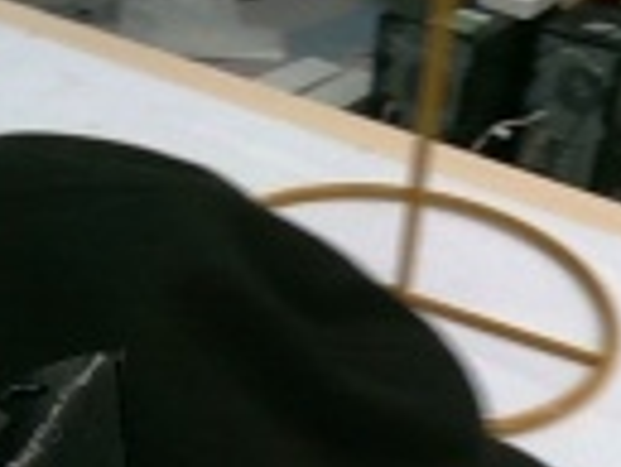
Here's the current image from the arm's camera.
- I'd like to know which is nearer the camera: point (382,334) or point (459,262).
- Looks like point (382,334).
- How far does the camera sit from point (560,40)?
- Around 1660 mm.
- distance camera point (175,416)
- Estimated at 137 mm.
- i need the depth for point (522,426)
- Roughly 305 mm.
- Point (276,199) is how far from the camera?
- About 420 mm from the camera.
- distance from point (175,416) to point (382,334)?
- I get 63 mm.
